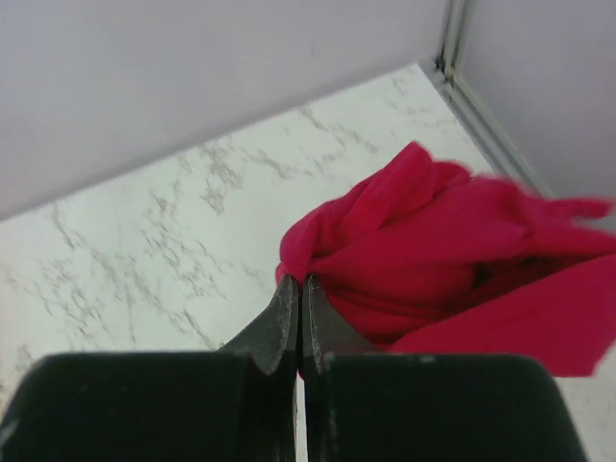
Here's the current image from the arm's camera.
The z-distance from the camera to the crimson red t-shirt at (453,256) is 6.0 inches.
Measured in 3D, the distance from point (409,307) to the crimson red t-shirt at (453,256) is 1.1 inches.
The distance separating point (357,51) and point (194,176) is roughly 12.0 inches.
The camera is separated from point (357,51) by 21.6 inches.
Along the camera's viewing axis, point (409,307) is 6.2 inches out.
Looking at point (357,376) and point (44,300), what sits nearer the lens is point (357,376).
